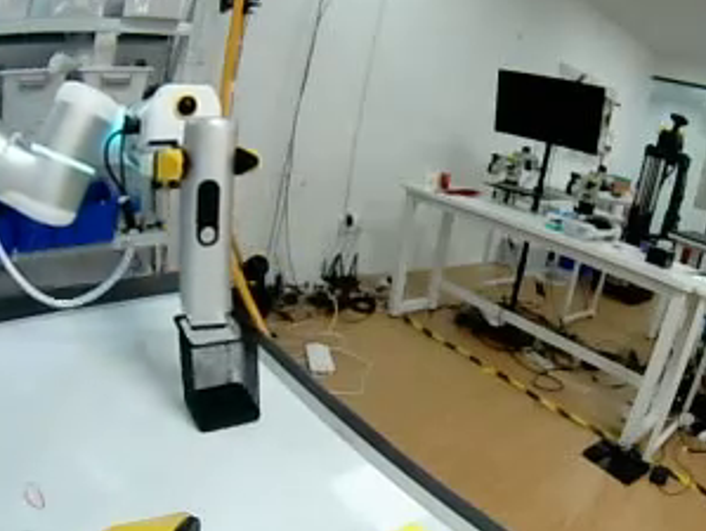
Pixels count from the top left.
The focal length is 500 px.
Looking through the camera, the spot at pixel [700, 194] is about 4.65 metres away.
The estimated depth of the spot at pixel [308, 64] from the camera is 2.72 metres.
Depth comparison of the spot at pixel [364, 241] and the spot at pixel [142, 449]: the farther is the spot at pixel [364, 241].
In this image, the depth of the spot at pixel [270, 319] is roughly 2.63 metres.
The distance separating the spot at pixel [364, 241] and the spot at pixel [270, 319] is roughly 0.96 metres.
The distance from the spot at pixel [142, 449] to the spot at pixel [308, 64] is 2.64 metres.
